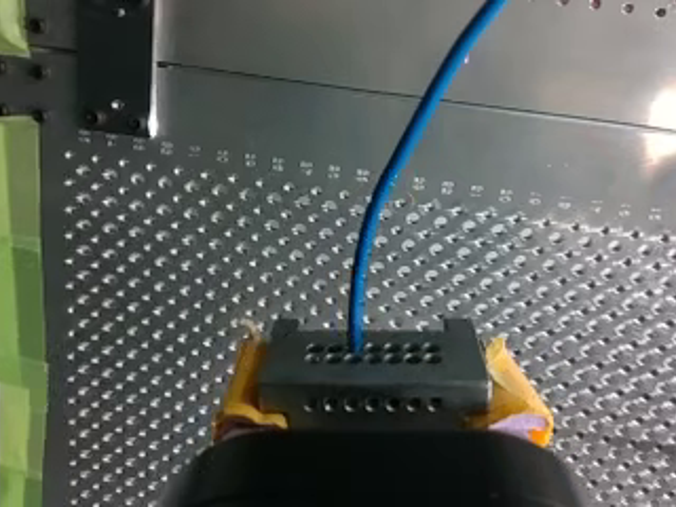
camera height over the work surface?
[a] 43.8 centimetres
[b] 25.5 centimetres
a
